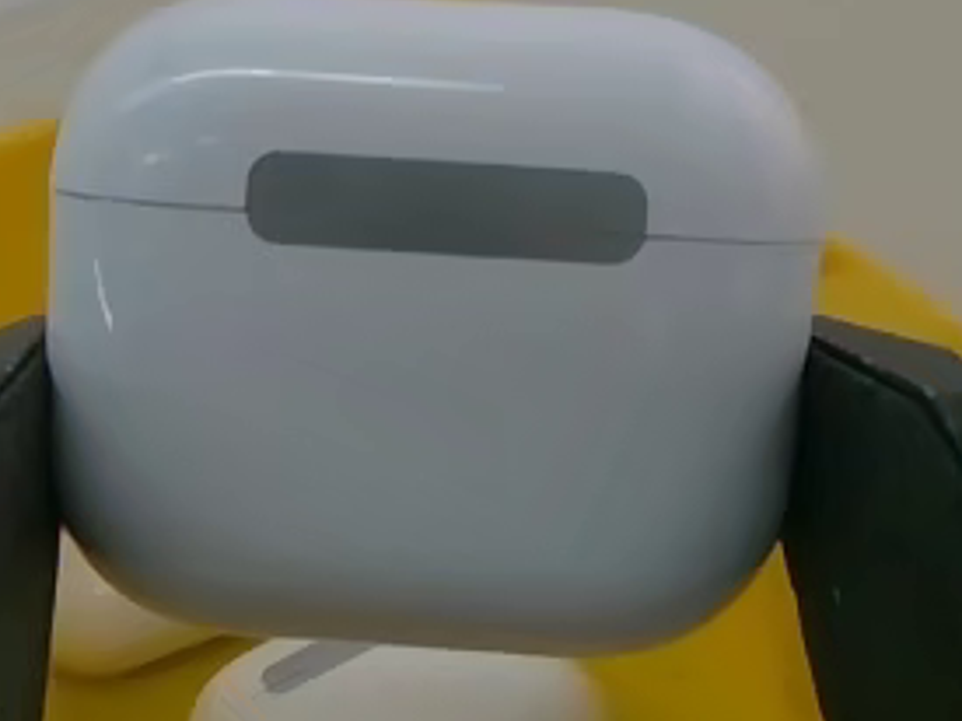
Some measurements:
Operator: narrower than 100 millimeters, the white case @ [428, 306]?
Robot: yes
Operator: Depth to the white case @ [428, 306], please. In millimeters, please.
Robot: 85 millimeters
